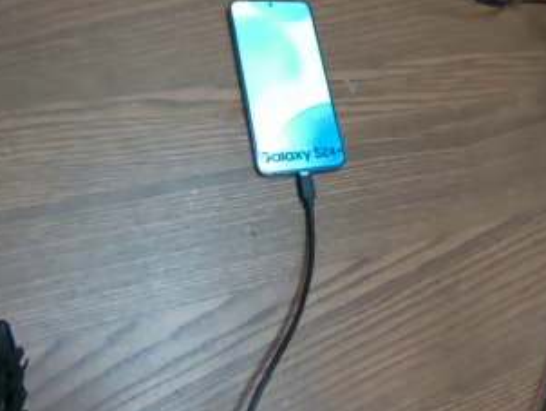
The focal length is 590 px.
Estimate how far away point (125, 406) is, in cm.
37.2
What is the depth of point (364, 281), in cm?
45.7
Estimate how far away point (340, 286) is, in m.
0.450
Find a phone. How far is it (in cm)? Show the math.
Location: (295, 134)
Edges: (242, 92), (326, 77)
Size in pixels = √((326 − 242)² + (92 − 77)²) = 85 px
True size ≈ 7.5 cm
Distance from the camera = focal length × true size ÷ size in pixels = 590 × 7.5 ÷ 85 = 52.1 cm
